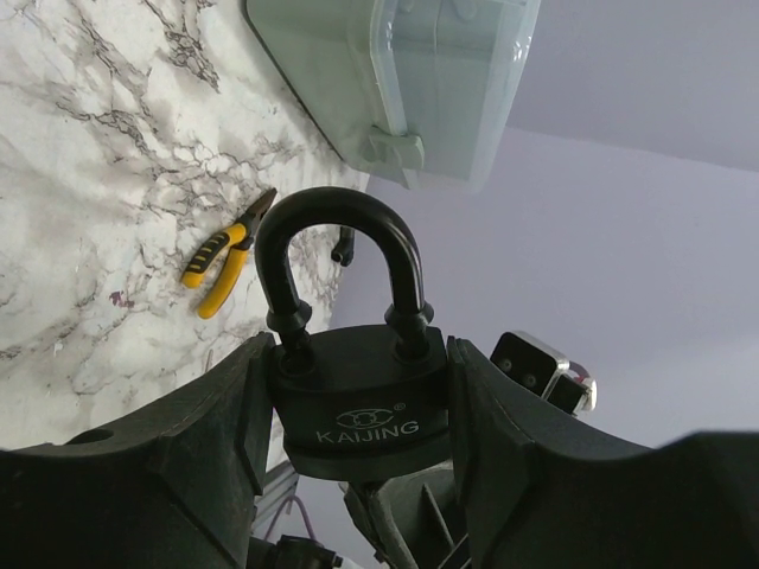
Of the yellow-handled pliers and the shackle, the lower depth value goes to the shackle.
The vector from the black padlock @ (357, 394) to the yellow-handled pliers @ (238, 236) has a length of 12 in.
